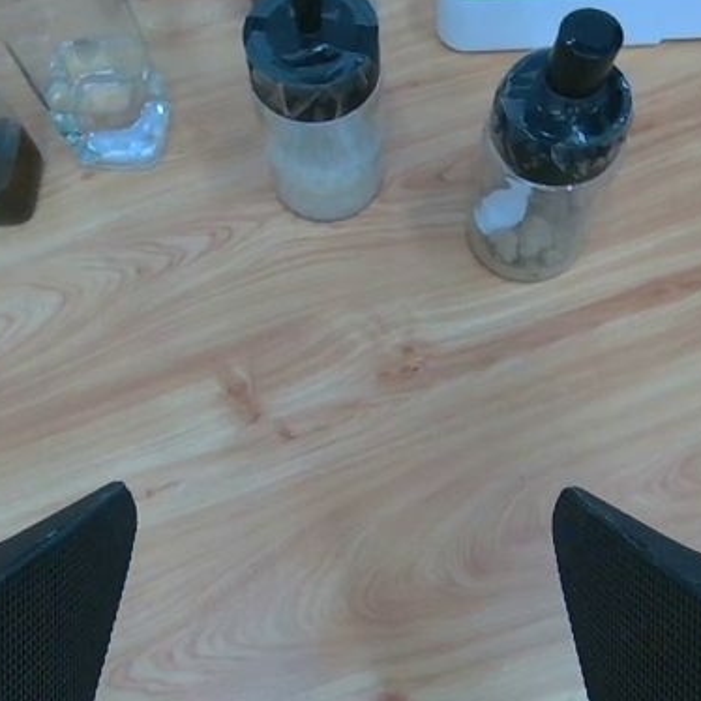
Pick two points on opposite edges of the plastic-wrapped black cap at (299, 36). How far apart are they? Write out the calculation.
Physical size ≈ 6.4 cm
Endpoints: (259, 1), (368, 96)
Size in pixels = √((368 − 259)² + (96 − 1)²) = 145 px
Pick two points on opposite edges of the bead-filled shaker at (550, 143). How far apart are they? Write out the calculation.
Physical size ≈ 5.7 cm
Endpoints: (488, 125), (616, 163)
Size in pixels = √((616 − 488)² + (163 − 125)²) = 134 px
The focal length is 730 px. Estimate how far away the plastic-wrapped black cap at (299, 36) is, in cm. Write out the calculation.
Depth = focal length × physical size ÷ size in pixels = 730 × 6.4 ÷ 145 = 32.2 cm
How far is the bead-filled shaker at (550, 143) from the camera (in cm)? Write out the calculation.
Depth = focal length × physical size ÷ size in pixels = 730 × 5.7 ÷ 134 = 31.1 cm
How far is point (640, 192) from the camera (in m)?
0.41
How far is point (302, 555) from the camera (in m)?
0.36
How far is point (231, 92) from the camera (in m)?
0.45
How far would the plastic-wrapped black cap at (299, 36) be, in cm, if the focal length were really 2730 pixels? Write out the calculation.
Depth = focal length × physical size ÷ size in pixels = 2730 × 6.4 ÷ 145 = 120.5 cm
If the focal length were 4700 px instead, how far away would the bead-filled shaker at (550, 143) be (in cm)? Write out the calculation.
Depth = focal length × physical size ÷ size in pixels = 4700 × 5.7 ÷ 134 = 199.9 cm
